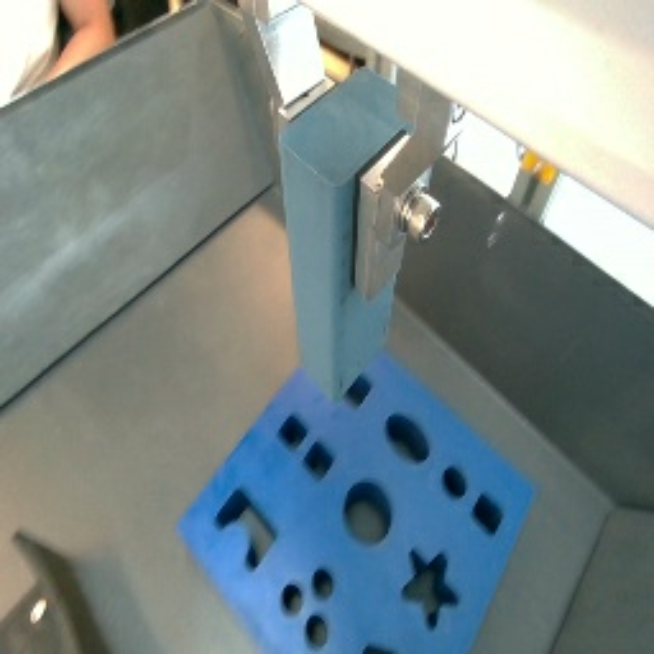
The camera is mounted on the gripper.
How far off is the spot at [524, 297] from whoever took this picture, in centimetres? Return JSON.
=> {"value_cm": 38.9}
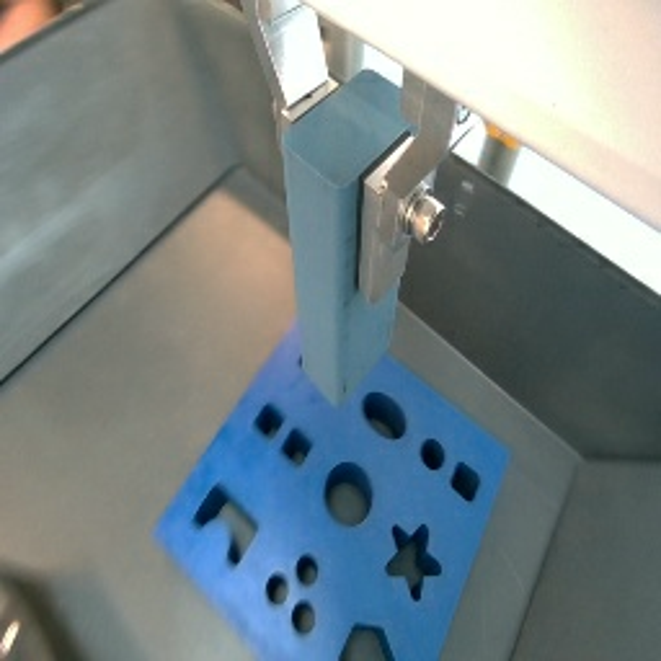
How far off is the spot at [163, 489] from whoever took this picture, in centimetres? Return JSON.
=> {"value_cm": 39.8}
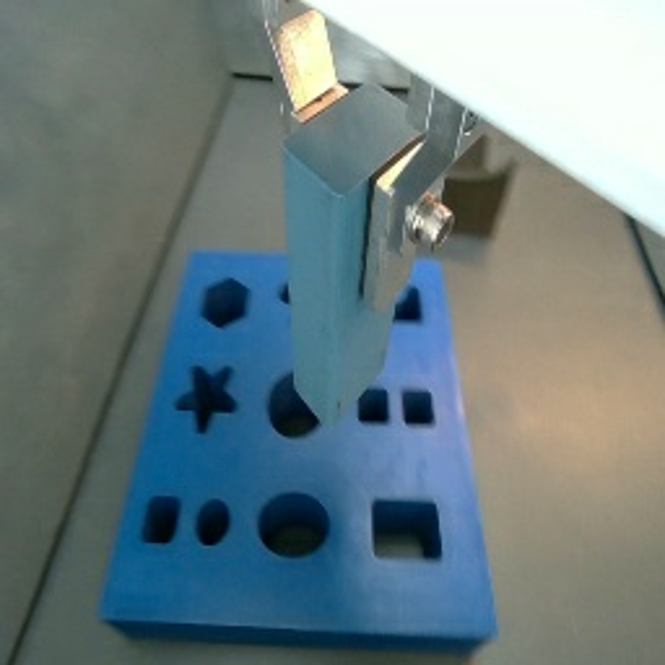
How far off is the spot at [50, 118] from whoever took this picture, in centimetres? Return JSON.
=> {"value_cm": 36.3}
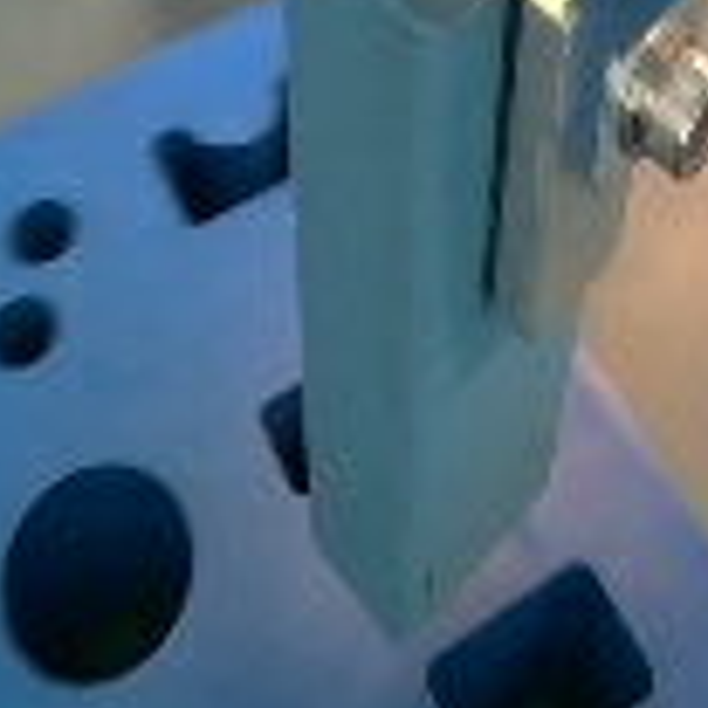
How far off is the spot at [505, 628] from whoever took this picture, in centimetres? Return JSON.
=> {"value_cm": 23.7}
